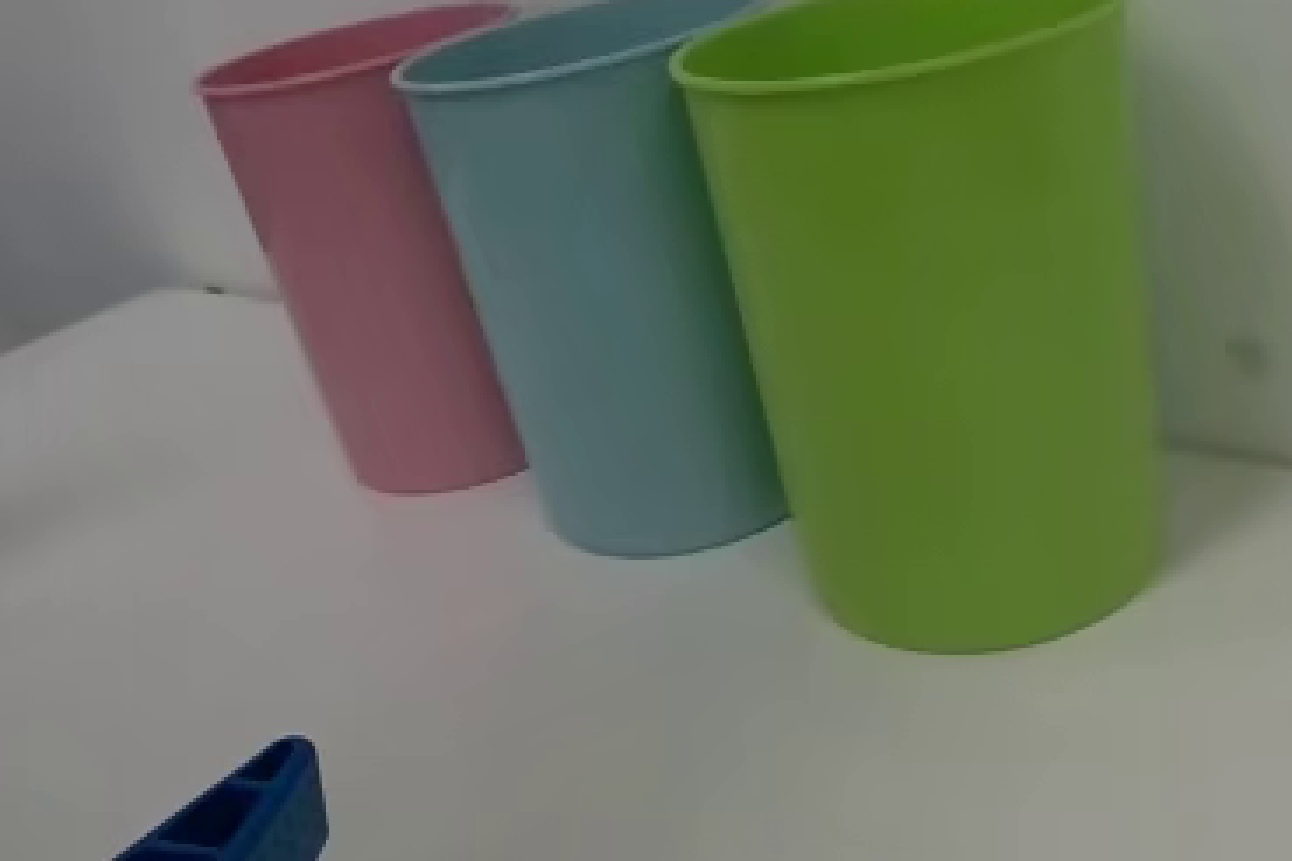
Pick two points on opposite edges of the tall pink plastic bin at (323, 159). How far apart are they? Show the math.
Real size ~ 25.5 cm
Edge pixels: (352, 25), (367, 484)
Size in pixels = sqrt((367 - 352)**2 + (484 - 25)**2) = 459 px
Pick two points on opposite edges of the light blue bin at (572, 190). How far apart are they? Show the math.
Real size ~ 25.8 cm
Edge pixels: (574, 9), (601, 551)
Size in pixels = sqrt((601 - 574)**2 + (551 - 9)**2) = 543 px
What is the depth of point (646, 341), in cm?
57.2
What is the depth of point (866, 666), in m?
0.521
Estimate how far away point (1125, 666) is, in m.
0.494
